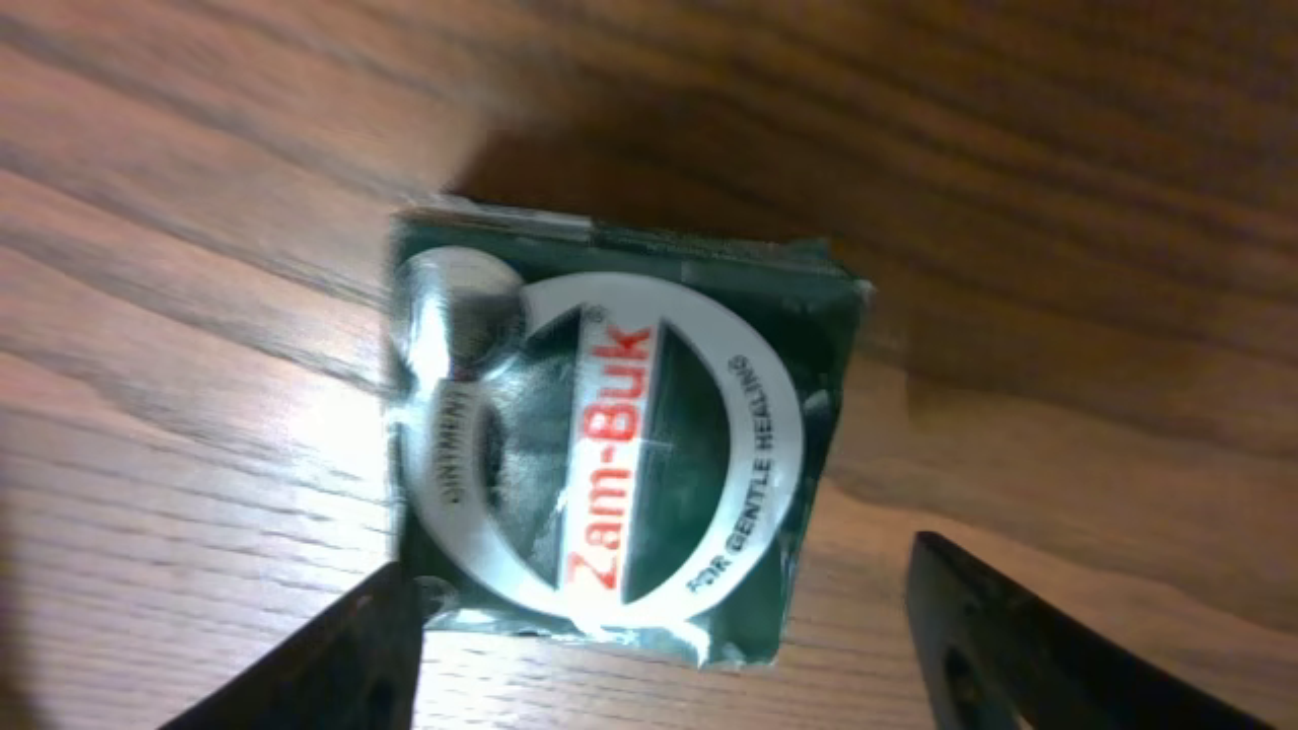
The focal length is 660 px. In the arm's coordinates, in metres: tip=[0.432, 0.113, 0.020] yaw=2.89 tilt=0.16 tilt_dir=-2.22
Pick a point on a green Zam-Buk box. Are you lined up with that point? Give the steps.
Green Zam-Buk box: at (619, 477)
Spot straight below the gripper: (641, 603)
Error right in the picture ≈ -0.004 m
Error up in the picture ≈ 0.023 m
Picture right, in the arm's axes = (cos(yaw), sin(yaw)) = (cos(2.89), sin(2.89)) = (-0.969, 0.249)
Picture up, in the arm's axes = (-sin(yaw), cos(yaw)) = (-0.249, -0.969)
Move = error right × picture right + error up × picture up = -0.004 × (-0.969, 0.249) + 0.023 × (-0.249, -0.969) = (-0.002, -0.023) m
Goal = tip + move = (0.432, 0.113) + (-0.002, -0.023) = (0.430, 0.090) m
Distance to move = √((-0.002)² + (-0.023)²) = 0.023 m
Lined up (within 0.02 m)? 0.023 ≥ 0.02, so no
